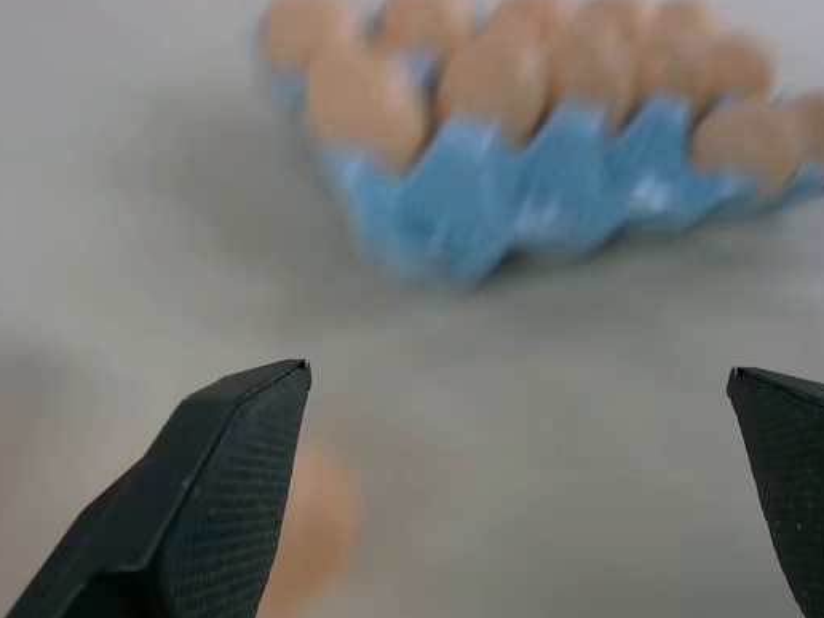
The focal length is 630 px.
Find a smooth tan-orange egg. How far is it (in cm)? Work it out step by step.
Location: (495, 82)
Edge pixels: (445, 67), (547, 98)
Apparent size = sqrt((547 - 445)^2 + (98 - 67)^2) = 107 px
True size: about 3.7 cm
Depth = focal length * true size / apparent size = 630 * 3.7 / 107 = 21.8 cm
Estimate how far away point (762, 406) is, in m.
0.095
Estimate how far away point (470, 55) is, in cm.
21.2
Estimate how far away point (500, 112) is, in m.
0.209
